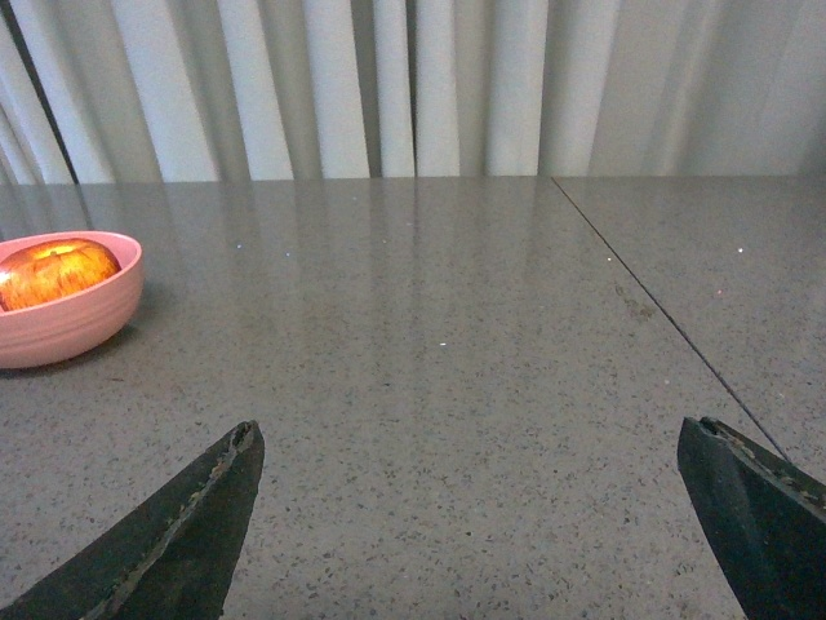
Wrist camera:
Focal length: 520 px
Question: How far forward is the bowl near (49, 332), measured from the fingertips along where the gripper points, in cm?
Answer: Approximately 18.2 centimeters.

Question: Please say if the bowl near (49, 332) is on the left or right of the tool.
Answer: Left.

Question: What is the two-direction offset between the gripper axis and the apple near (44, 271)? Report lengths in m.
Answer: 0.248 meters to the left, 0.071 meters down.

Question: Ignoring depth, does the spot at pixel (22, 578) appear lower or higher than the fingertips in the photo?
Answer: Lower.

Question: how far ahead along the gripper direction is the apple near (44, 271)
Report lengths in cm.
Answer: Approximately 22.4 centimeters.

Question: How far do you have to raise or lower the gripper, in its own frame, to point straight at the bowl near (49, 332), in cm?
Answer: 9.1 centimeters down.

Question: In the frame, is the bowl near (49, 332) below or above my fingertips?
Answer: Above.

